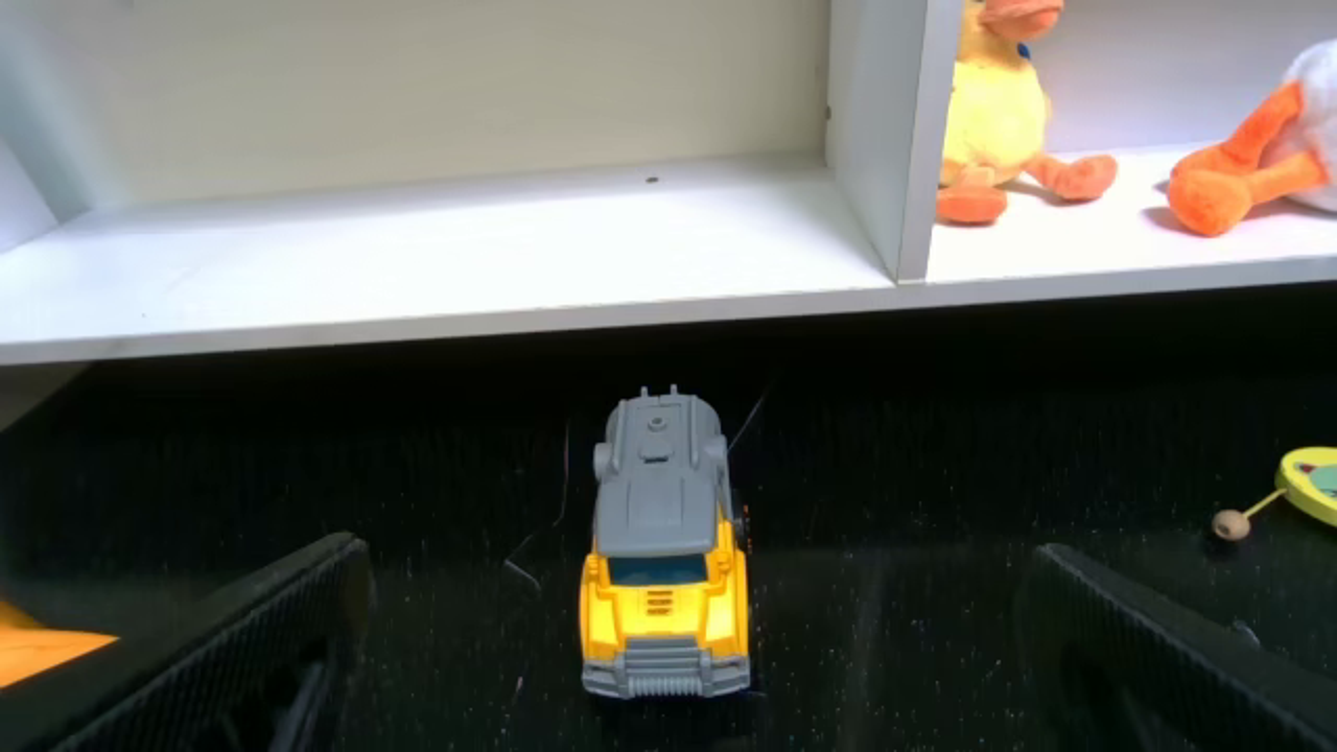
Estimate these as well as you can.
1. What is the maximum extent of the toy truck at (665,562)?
10.8 cm
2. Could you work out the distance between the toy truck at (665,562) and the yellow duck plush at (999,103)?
27.9 cm
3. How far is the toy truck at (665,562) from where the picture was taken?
21.7 cm
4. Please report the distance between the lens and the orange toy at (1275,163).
30.0 cm
